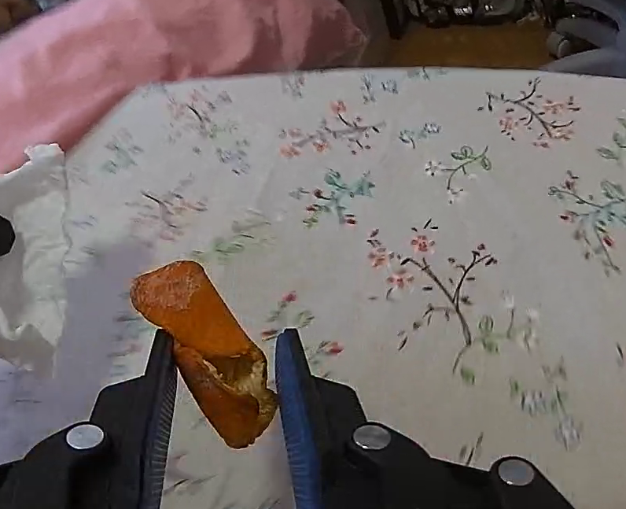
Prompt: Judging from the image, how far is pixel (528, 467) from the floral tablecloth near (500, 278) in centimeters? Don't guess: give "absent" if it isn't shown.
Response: 11.2

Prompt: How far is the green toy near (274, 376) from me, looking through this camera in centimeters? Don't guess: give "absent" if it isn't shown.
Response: absent

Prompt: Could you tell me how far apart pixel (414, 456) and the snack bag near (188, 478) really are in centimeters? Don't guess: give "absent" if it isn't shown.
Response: absent

